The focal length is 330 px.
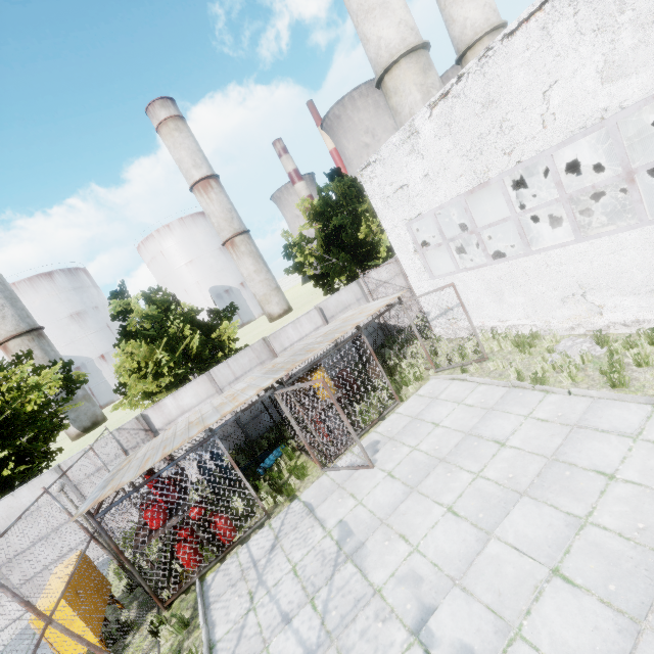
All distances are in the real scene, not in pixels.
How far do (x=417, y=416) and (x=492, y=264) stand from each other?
218 inches

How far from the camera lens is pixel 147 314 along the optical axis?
1478cm

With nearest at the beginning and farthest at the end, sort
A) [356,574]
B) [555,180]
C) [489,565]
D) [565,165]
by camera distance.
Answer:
[489,565] → [356,574] → [555,180] → [565,165]

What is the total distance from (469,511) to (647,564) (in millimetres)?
2489

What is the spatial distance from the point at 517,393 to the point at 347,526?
215 inches

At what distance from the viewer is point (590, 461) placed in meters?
5.95

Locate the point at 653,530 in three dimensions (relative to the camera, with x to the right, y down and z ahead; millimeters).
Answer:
(4567, 2852, 4574)

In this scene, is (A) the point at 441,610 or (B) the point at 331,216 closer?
(A) the point at 441,610

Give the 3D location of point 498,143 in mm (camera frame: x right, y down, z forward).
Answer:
(4556, -4882, 8703)

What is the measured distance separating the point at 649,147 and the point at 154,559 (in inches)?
790

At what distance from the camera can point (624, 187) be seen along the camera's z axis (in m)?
11.2

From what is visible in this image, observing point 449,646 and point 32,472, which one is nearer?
point 449,646

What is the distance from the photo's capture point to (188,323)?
16109mm

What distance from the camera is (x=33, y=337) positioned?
155 feet

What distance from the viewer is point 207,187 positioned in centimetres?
5741

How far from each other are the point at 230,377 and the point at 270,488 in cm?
564

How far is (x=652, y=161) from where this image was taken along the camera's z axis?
6676 millimetres

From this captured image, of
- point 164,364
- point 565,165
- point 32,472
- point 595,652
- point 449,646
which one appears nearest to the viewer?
point 595,652

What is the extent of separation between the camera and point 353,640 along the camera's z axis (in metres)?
5.23

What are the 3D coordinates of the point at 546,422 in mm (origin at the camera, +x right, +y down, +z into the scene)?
(4875, 2125, 7273)

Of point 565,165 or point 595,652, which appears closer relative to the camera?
point 595,652

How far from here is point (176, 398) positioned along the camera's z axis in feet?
43.6

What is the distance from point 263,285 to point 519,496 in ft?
190
